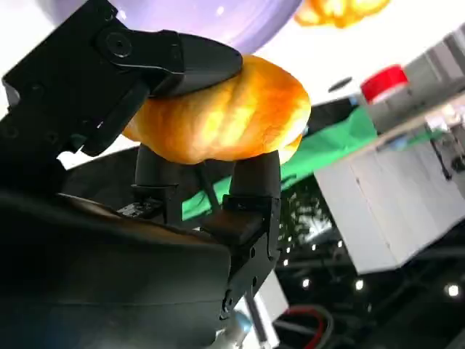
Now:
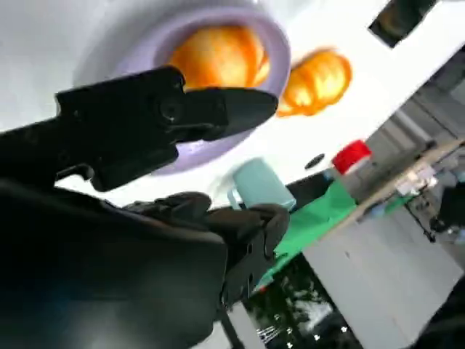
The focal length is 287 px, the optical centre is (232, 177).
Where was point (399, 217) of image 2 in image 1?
[421, 151]
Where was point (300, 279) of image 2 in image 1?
[307, 198]
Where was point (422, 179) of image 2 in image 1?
[457, 115]
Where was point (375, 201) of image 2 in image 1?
[399, 132]
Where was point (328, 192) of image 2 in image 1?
[349, 118]
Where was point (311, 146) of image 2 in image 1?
[338, 66]
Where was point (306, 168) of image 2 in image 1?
[329, 91]
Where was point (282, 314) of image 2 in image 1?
[286, 225]
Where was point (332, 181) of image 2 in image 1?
[356, 107]
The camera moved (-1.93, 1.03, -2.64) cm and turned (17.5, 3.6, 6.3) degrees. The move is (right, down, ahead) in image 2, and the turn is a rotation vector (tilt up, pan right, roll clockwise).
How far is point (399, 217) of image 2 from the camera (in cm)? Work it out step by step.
Match in image 1: (421, 151)
Lens distortion: small
With the camera's turn undone = (421, 151) rotated by (-17.5, -3.6, -6.3) degrees = (398, 220)
Shift in y = 220 - 217 = 3 px, too small to triangulate
Depth by eye ≈ 275.8 cm
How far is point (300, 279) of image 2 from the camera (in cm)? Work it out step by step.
Match in image 1: (307, 198)
Lens distortion: small
With the camera's turn undone = (307, 198) rotated by (-17.5, -3.6, -6.3) degrees = (299, 282)
Shift in y = 282 - 279 = 3 px, too small to triangulate
Depth by eye ≈ 425.3 cm
